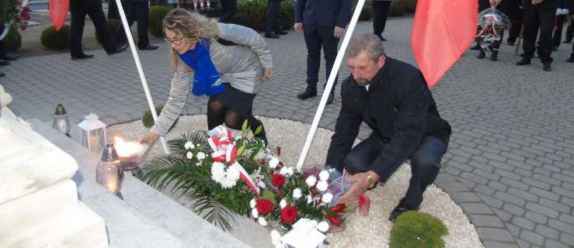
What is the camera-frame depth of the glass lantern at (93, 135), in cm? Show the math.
Edge pixels: (91, 112), (92, 151)
Real size across the line of sight ≈ 31.4 cm
Apparent size = √((92 - 91)² + (151 - 112)²) = 39 px
Focal length ≈ 460 px
Depth = focal length × real size / apparent size = 460 × 31.4 / 39 = 370.4 cm
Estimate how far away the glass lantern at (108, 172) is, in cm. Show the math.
Edge pixels: (113, 144), (101, 185)
Real size across the line of sight ≈ 24.2 cm
Apparent size = √((113 - 101)² + (185 - 144)²) = 43 px
Depth = focal length × real size / apparent size = 460 × 24.2 / 43 = 258.9 cm
